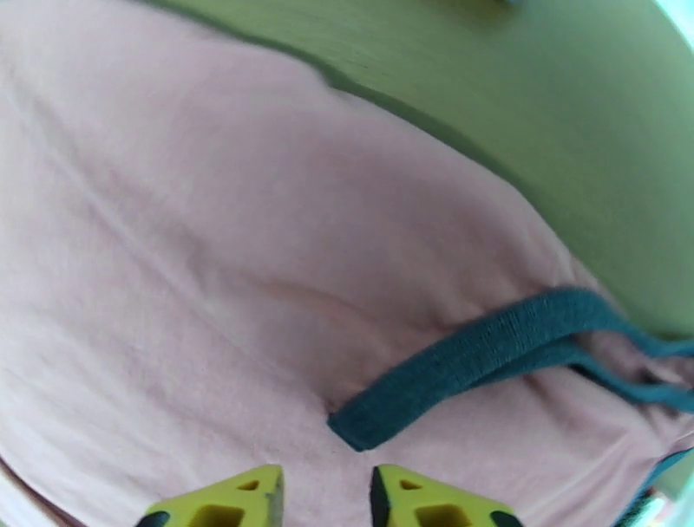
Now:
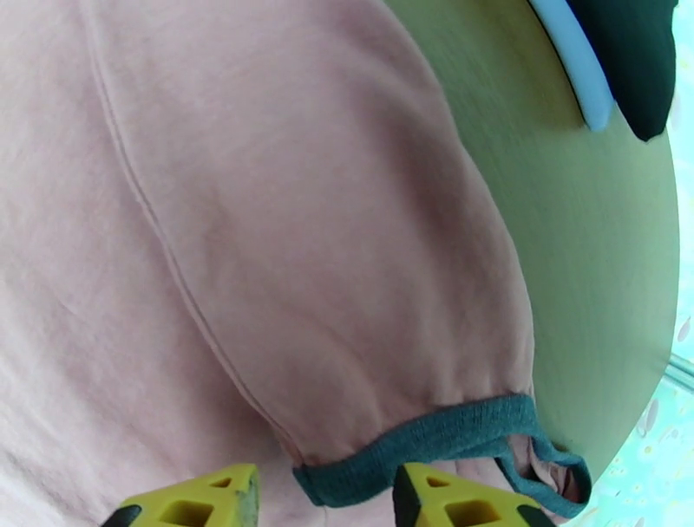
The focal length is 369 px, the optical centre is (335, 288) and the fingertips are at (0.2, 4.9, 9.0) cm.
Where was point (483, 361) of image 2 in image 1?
[490, 265]
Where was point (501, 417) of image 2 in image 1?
[542, 317]
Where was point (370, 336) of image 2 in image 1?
[355, 284]
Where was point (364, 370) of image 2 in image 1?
[362, 315]
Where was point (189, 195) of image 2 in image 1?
[169, 240]
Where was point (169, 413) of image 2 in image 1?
[228, 401]
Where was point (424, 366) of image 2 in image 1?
[419, 292]
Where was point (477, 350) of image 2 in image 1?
[476, 258]
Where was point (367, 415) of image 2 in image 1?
[373, 353]
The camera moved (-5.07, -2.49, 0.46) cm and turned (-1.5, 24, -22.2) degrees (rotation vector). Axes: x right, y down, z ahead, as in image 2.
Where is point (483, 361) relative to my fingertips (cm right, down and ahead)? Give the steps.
In image 1: (490, 265)
Lens distortion: small
With the camera's turn undone = (490, 265) rotated by (1.5, -24, 22.2) degrees = (330, 285)
Parallax in x = 330 − 483 = -153 px
Pixels from centre = 330 − 335 = -5 px
Depth = (focal length × move right − pixels from centre × move ahead) / parallax = (369 × (-5.07) − (-5) × 0.46) / (-153) = (-1870.83 − (-2.3)) / (-153) = -1868.53 / (-153) = 12.2 cm
Right of the camera ≈ 5.3 cm
Down from the camera ≈ 2.6 cm
Offset = (right, down, depth) − fingertips = (5.3, 2.6, 12.2) − (0.2, 4.9, 9.0) = (5.1, -2.3, 3.2) cm
Between the fingers? no
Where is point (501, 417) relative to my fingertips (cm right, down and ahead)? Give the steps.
In image 1: (542, 317)
Lens distortion: small
With the camera's turn undone = (542, 317) rotated by (1.5, -24, 22.2) degrees = (352, 344)
Parallax in x = 352 − 501 = -149 px
Pixels from centre = 352 − 335 = 17 px
Depth = (focal length × move right − pixels from centre × move ahead) / parallax = (369 × (-5.07) − 17 × 0.46) / (-149) = (-1870.83 − 7.82) / (-149) = -1878.65 / (-149) = 12.6 cm
Right of the camera ≈ 6.5 cm
Down from the camera ≈ 5.0 cm
Offset = (right, down, depth) − fingertips = (6.5, 5.0, 12.6) − (0.2, 4.9, 9.0) = (6.3, 0.1, 3.6) cm
Between the fingers? no
